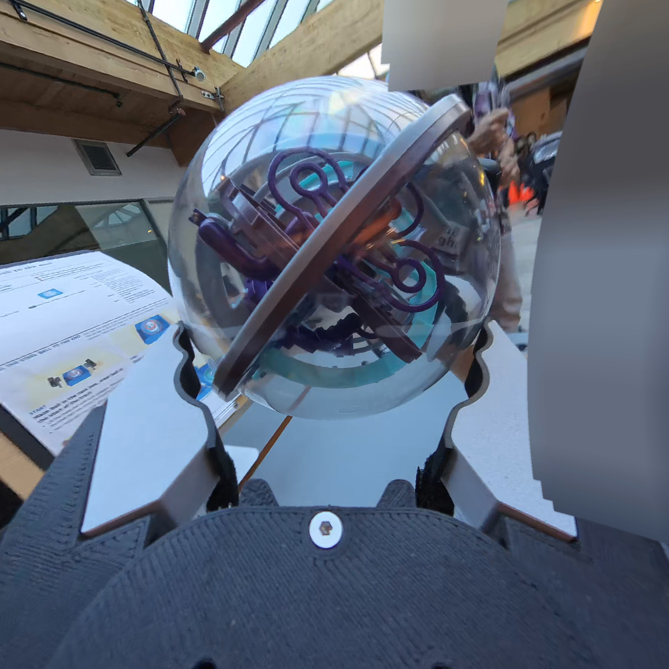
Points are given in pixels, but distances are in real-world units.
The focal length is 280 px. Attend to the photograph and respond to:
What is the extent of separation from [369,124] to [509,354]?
0.09 meters

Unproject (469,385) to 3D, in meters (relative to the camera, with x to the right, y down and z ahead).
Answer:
(0.048, 0.018, 0.101)

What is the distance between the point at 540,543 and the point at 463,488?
0.052ft

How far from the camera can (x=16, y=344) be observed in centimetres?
38.0

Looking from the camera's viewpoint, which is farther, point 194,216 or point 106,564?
point 194,216

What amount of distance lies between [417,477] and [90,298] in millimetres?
614

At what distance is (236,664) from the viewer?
0.04 metres

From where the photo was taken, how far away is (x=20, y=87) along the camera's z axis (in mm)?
2937

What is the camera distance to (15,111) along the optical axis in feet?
10.12

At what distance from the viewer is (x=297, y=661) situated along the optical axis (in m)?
0.04

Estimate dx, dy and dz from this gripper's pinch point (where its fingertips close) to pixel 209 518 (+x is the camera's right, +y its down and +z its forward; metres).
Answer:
(-0.023, 0.048, -0.101)

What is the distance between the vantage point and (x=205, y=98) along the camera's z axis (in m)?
3.92

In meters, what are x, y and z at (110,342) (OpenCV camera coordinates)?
(-0.363, 0.013, 0.456)

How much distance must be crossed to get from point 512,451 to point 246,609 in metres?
0.06

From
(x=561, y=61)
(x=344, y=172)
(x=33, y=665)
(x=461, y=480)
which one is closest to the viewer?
(x=33, y=665)

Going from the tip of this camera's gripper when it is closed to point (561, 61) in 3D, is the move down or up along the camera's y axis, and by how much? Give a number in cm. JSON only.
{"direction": "up", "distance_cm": 482.1}

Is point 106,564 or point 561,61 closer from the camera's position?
point 106,564

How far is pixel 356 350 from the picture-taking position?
0.321ft

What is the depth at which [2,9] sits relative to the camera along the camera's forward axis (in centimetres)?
215.5

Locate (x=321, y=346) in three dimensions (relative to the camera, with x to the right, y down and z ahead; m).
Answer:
(-0.005, 0.004, 0.097)

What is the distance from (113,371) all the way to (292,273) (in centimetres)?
50.2

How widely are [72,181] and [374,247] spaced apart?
510.3 cm

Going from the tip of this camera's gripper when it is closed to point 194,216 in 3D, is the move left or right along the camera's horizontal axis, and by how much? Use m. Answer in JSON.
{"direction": "left", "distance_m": 0.048}

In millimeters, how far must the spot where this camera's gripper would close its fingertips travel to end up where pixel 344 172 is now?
72

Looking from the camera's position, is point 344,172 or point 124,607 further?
point 344,172

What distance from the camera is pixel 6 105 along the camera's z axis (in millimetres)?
3026

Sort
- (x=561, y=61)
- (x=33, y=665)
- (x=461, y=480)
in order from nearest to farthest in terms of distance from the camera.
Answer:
1. (x=33, y=665)
2. (x=461, y=480)
3. (x=561, y=61)
